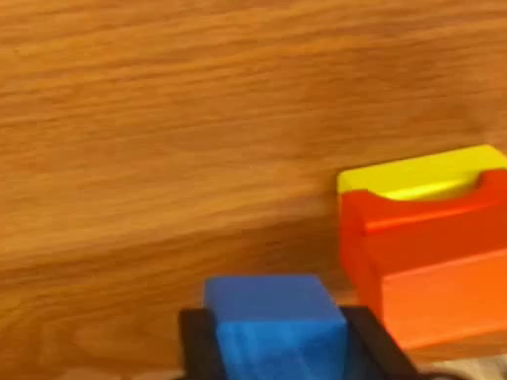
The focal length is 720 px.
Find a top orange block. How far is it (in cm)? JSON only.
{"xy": [483, 282], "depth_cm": 22.1}
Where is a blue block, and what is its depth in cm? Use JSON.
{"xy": [283, 365], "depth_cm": 16.2}
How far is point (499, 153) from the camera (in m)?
0.278
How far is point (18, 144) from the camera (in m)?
0.275
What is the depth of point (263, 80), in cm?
26.9
